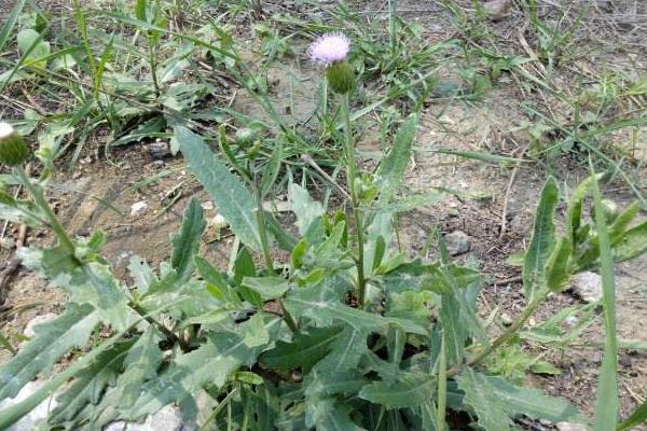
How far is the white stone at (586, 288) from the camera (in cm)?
63.9
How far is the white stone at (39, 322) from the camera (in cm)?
59.9
